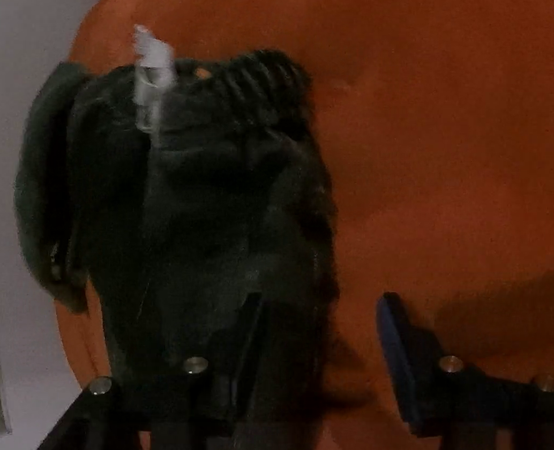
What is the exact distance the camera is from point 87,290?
56.3cm

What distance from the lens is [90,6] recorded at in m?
0.800

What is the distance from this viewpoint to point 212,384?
8.2 cm

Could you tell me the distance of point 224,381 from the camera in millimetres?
82

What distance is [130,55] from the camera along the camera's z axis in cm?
35.9

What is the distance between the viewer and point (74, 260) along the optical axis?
52.0cm

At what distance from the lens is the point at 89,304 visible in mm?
567

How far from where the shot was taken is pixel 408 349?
9.0cm
